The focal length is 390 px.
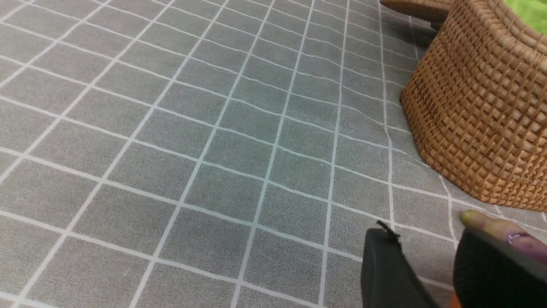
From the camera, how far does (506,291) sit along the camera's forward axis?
0.094 m

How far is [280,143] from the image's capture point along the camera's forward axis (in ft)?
0.932

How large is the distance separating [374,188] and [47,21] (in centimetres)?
28.4

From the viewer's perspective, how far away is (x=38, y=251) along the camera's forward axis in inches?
7.06

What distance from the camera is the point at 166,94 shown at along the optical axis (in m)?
0.285

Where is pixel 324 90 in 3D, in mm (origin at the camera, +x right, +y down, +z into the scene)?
(44, -63, 354)

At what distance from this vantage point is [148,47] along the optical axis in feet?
1.051

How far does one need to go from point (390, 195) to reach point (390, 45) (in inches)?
10.30

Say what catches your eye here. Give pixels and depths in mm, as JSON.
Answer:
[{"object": "basket", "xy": [478, 115], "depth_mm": 285}]

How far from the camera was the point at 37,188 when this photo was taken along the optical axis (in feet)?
0.660

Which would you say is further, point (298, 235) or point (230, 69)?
point (230, 69)

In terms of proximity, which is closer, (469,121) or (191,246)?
(191,246)

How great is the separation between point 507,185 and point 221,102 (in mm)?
230

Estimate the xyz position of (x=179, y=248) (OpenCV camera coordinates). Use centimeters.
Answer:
(-5.0, 4.7, 20.1)

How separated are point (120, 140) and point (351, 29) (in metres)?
0.335

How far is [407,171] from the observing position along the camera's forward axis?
0.308 m

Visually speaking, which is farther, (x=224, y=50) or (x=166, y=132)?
(x=224, y=50)

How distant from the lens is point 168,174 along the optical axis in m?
0.233
